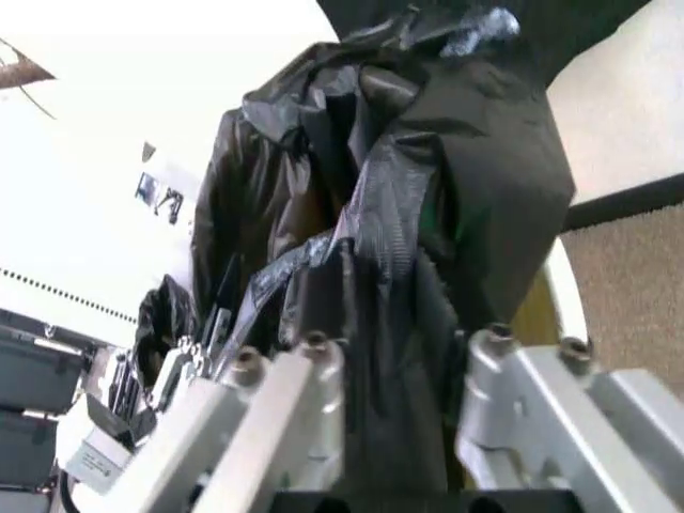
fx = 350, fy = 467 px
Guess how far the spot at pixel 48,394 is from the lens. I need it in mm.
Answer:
2663
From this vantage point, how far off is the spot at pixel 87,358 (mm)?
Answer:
2880
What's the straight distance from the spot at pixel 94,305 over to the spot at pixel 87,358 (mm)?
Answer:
2352
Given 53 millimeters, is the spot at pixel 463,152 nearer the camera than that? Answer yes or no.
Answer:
no
